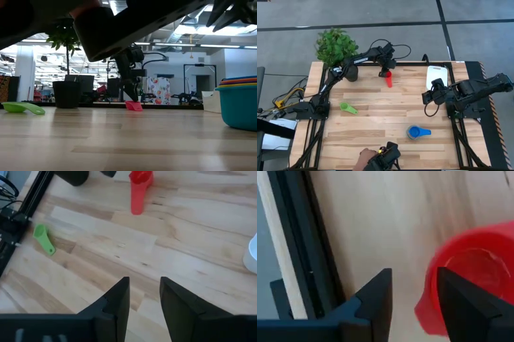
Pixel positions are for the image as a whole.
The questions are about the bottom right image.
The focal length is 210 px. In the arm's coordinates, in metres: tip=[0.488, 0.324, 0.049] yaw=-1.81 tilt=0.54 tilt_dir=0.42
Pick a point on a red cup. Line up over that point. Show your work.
Red cup: pixel (491, 277)
Where the gripper would land: (429, 271)
Offset right in the picture ≈ 0.039 m
Offset up in the picture ≈ -0.002 m
Picture right, in the arm's axes = (cos(yaw), sin(yaw)) = (cos(-1.81), sin(-1.81)) = (-0.237, -0.972)
Picture up, in the arm's axes = (-sin(yaw), cos(yaw)) = (0.972, -0.237)
Move = offset right × picture right + offset up × picture up = 0.039 × (-0.237, -0.972) + (-0.002) × (0.972, -0.237) = (-0.011, -0.037) m
Goal = tip + move = (0.488, 0.324) + (-0.011, -0.037) = (0.477, 0.287) m
Distance to move = √((-0.011)² + (-0.037)²) = 0.039 m
Lined up already (within 0.02 m)? 0.039 ≥ 0.02, so no
